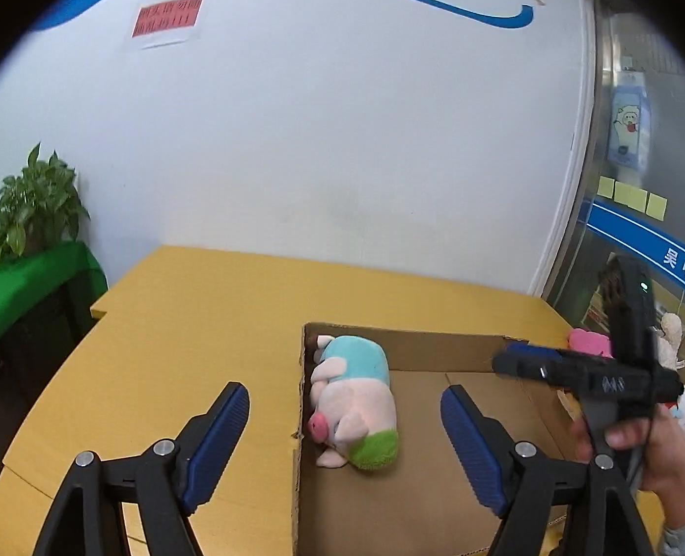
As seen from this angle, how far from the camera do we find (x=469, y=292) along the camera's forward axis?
2.945 ft

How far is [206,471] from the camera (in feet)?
0.22

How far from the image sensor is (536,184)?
32.51 inches

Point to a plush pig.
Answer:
[355, 401]

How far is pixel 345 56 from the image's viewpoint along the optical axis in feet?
2.12

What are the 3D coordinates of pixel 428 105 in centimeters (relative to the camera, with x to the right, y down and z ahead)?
(23.3, -48.0, 71.5)

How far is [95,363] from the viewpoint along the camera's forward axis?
0.36 m

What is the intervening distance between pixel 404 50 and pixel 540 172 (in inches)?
22.60

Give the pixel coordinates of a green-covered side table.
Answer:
(9, 288)

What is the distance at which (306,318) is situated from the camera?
0.60m

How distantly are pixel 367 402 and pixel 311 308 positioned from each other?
35.0 centimetres

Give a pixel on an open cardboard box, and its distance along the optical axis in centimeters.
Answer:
(441, 352), 49.5 centimeters

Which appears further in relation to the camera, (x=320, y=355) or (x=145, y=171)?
(x=145, y=171)

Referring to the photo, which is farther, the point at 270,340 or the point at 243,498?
the point at 270,340

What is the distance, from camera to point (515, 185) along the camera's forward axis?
82.6 centimetres

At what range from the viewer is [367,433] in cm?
28.7

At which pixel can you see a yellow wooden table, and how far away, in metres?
[185,317], 0.528 metres

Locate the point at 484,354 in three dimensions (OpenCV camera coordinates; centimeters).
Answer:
(26.7, 13.8, 51.0)

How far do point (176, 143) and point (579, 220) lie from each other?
1.35 metres

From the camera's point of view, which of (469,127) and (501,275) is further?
(501,275)

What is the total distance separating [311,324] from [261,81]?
651mm
